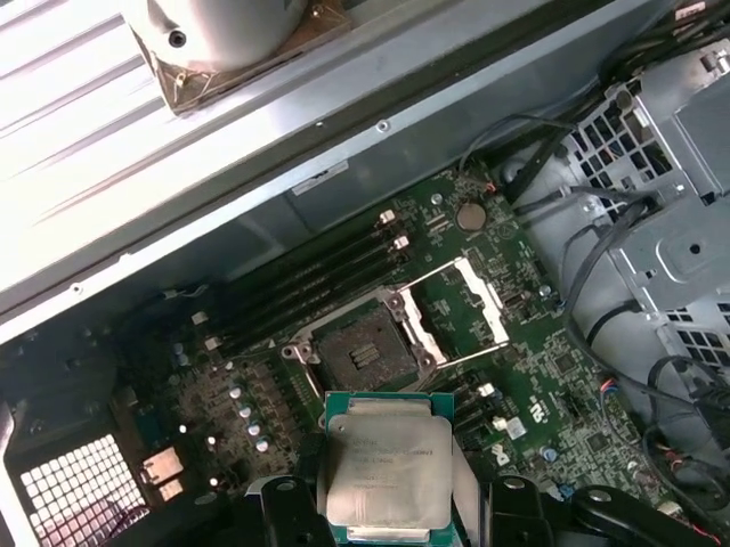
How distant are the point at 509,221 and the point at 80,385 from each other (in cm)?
29.0

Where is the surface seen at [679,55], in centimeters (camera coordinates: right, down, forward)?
(17.8, -12.5, 25.1)

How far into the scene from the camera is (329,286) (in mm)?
324

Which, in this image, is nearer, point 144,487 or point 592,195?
point 144,487

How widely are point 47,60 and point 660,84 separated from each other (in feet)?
1.476

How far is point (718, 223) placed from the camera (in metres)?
0.242

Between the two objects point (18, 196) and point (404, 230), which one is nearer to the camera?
point (404, 230)

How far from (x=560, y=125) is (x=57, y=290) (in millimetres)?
315

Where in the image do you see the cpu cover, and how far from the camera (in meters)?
[462,309], 0.323 meters

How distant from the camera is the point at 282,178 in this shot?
0.180 m

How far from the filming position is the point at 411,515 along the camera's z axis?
0.154 meters

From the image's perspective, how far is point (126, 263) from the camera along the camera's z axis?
0.178m

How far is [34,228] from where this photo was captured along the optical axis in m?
0.358

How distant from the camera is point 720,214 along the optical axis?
0.242 meters

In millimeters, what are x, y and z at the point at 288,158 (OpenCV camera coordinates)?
(-29, -47, 179)

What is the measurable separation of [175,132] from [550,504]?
36.3 centimetres

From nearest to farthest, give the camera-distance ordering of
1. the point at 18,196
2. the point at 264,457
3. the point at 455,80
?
the point at 455,80, the point at 264,457, the point at 18,196

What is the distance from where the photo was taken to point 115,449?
281 millimetres
